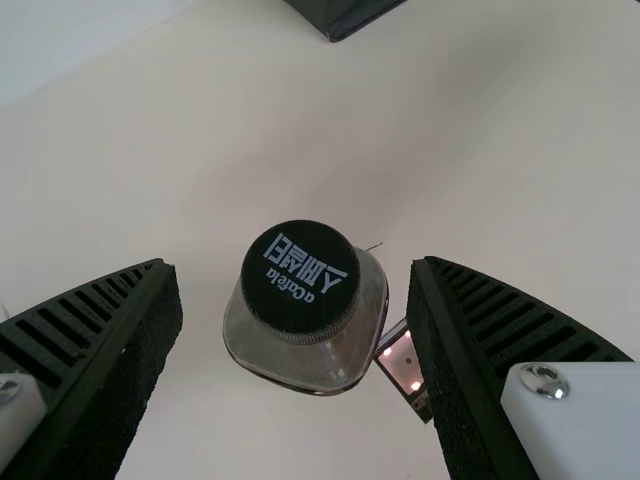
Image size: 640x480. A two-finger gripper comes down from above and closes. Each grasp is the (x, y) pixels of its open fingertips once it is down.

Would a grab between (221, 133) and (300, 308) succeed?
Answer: No

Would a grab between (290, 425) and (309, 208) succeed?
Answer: Yes

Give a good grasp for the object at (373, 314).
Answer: [[270, 225], [349, 403]]

